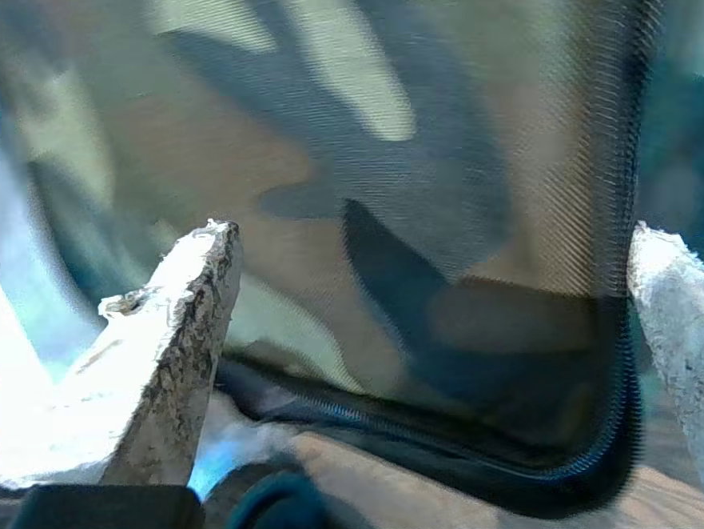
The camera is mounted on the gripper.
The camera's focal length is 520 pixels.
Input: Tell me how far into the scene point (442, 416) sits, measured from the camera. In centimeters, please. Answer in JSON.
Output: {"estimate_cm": 19.4}
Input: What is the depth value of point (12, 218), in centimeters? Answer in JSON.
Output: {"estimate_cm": 90.4}
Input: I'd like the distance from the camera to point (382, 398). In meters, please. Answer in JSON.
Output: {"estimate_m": 0.211}
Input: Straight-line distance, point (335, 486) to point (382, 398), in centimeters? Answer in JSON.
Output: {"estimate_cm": 41.2}
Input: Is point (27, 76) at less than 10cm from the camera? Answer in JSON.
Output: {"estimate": false}
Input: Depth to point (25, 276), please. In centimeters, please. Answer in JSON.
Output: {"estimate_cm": 97.3}
